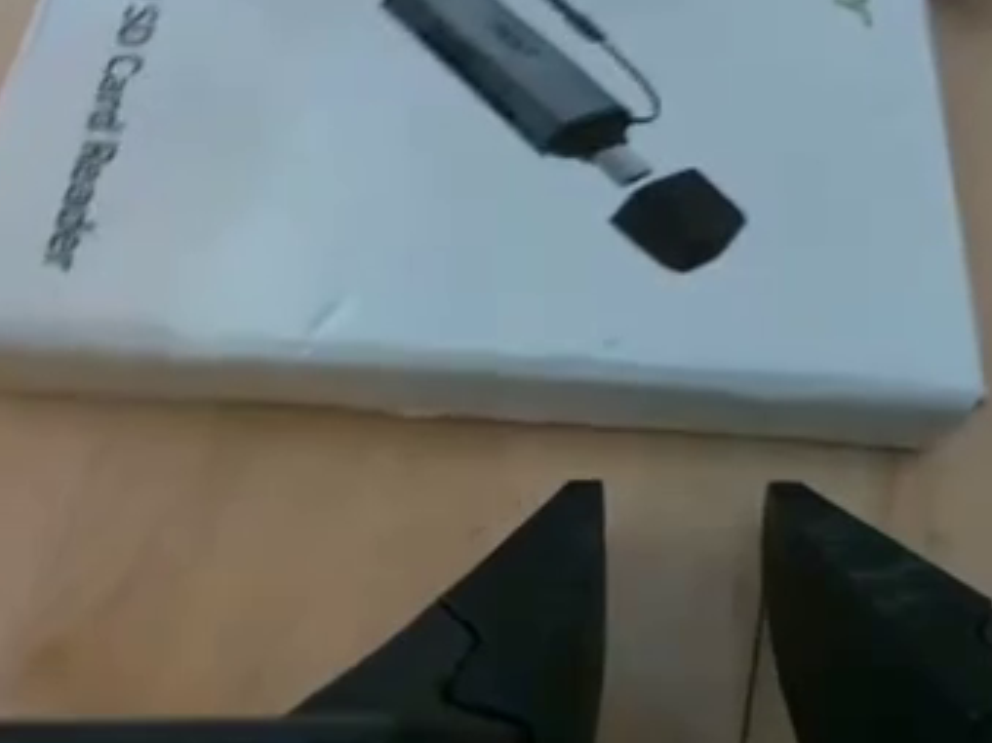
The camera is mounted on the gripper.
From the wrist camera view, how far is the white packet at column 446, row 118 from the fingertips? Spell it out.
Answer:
Six centimetres
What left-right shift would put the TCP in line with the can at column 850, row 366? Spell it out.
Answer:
Not in frame
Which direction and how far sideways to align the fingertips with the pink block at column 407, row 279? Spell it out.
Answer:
Not in view
